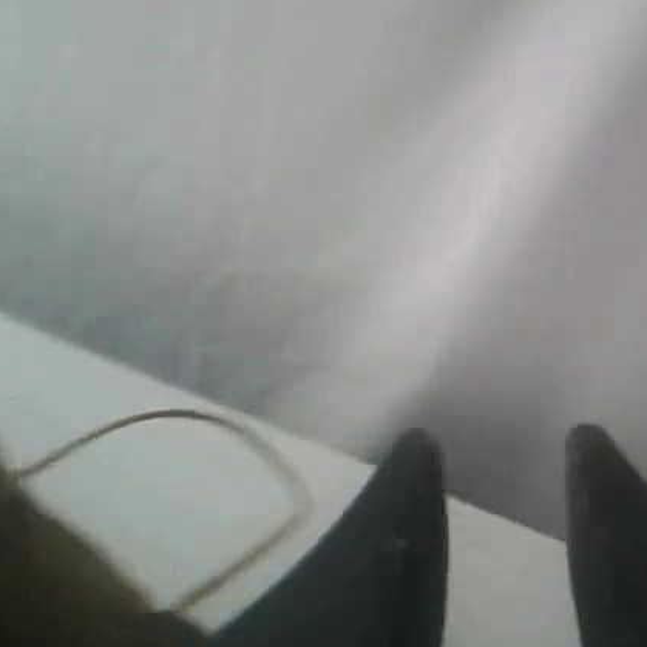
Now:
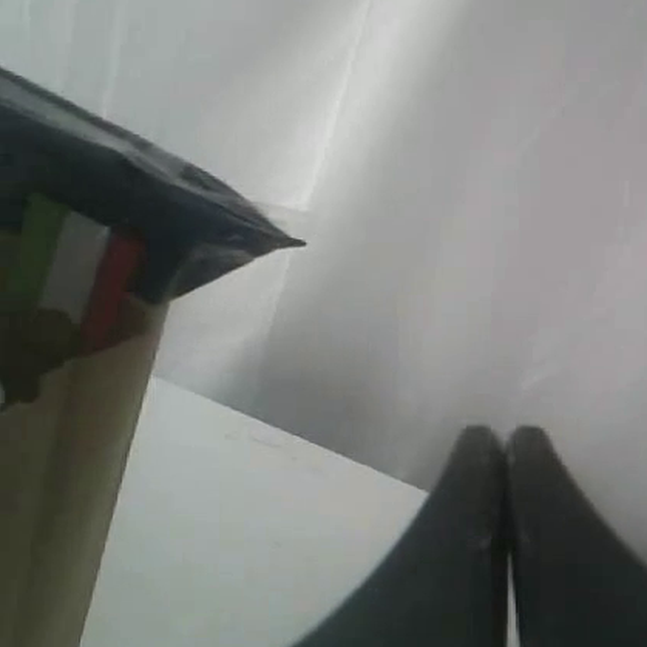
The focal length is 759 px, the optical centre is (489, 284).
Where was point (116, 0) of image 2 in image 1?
[209, 44]
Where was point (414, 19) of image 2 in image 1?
[543, 40]
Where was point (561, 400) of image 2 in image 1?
out of view
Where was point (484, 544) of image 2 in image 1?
on the gripper
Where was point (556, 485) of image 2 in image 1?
on the gripper
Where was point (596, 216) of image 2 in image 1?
out of view
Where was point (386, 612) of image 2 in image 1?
on the gripper
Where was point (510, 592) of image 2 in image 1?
on the gripper
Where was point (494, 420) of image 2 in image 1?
out of view
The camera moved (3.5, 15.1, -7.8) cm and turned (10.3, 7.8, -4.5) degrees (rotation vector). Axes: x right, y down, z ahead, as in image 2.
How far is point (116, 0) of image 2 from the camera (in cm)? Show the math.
Same point in image 1: (209, 44)
Lens distortion: small
Without the rotation = (209, 44) rotated by (-10.3, -7.8, 4.5) degrees = (115, 153)
Shift in y = 153 - 0 = 153 px
Pixels from centre = 153 - 284 = -131 px
Depth = (focal length * move down - pixels from centre * move ahead) / shift = (759 * 15.1 - (-131) * (-7.8)) / 153 = (11460.9 - 1021.8) / 153 = 10439.1 / 153 = 68.2 cm
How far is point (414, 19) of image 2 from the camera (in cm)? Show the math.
Same point in image 1: (543, 40)
Lens distortion: small
Without the rotation = (543, 40) rotated by (-10.3, -7.8, 4.5) degrees = (452, 185)
Shift in y = 185 - 19 = 166 px
Pixels from centre = 185 - 284 = -99 px
Depth = (focal length * move down - pixels from centre * move ahead) / shift = (759 * 15.1 - (-99) * (-7.8)) / 166 = (11460.9 - 772.2) / 166 = 10688.7 / 166 = 64.4 cm
